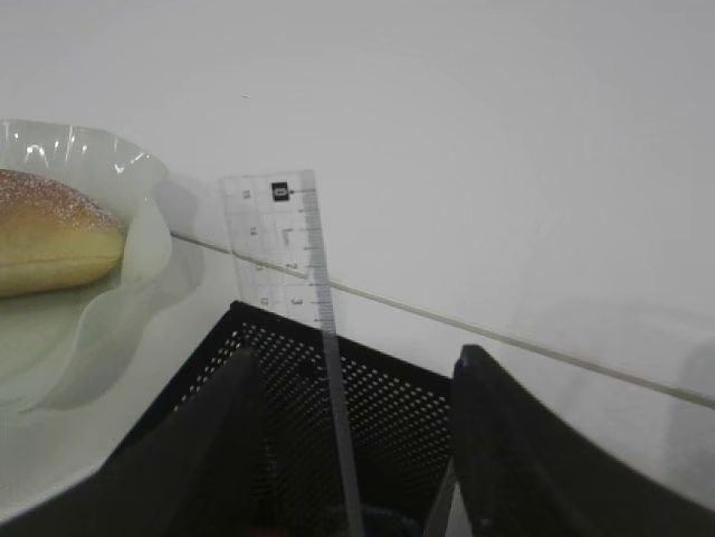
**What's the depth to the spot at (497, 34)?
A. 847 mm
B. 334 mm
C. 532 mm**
C. 532 mm

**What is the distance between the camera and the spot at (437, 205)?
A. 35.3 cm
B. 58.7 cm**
A. 35.3 cm

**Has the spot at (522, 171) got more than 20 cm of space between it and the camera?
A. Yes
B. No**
A. Yes

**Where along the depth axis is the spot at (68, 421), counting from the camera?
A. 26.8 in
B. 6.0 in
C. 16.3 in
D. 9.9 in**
D. 9.9 in

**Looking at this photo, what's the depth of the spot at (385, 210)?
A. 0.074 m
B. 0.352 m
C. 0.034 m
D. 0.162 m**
B. 0.352 m

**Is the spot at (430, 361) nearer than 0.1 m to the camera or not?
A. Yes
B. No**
B. No

